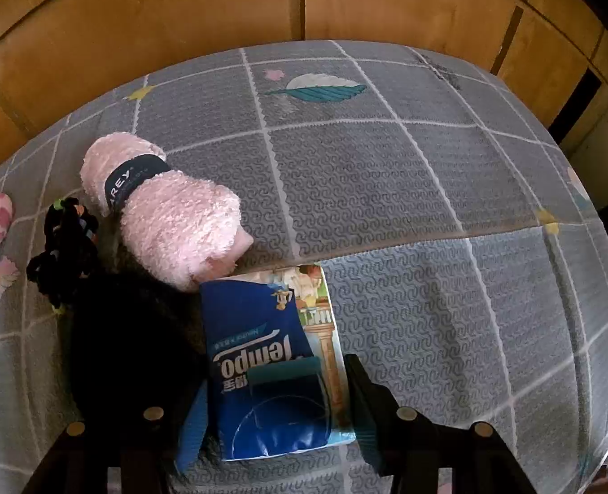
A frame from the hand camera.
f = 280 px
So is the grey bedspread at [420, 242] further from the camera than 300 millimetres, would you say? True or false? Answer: false
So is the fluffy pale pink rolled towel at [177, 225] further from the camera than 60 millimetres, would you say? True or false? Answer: true
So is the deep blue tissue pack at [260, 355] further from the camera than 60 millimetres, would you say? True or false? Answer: true
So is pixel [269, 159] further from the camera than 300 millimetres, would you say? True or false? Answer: false
